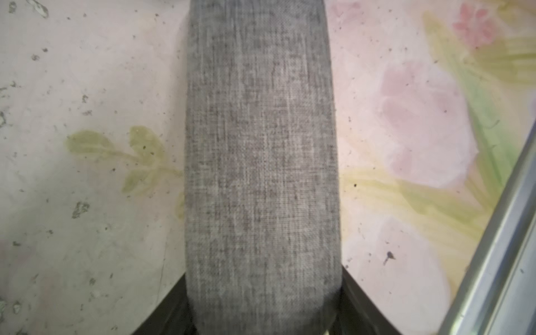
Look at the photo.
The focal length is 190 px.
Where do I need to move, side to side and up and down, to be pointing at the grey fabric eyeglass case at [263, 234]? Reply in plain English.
You point straight at the grey fabric eyeglass case at [263, 234] after moving 0.1 cm left and 3.8 cm up.
